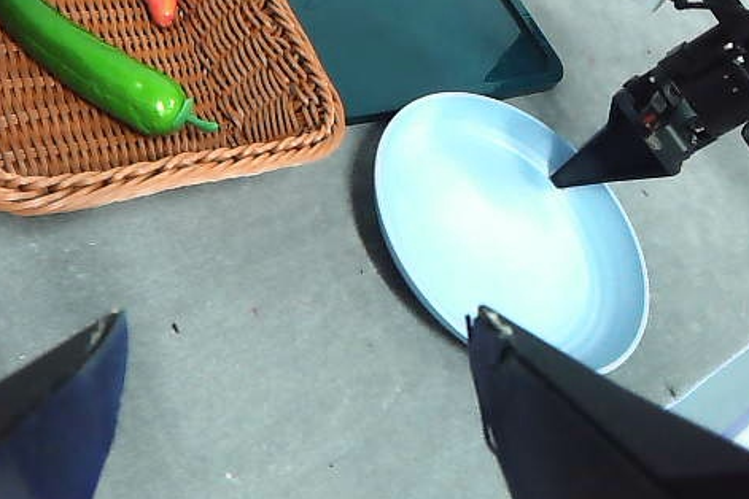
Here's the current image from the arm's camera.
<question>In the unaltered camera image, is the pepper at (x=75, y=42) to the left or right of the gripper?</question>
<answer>Left.</answer>
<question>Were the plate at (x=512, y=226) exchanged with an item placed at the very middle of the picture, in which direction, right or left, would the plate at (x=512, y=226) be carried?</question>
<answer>Left.</answer>
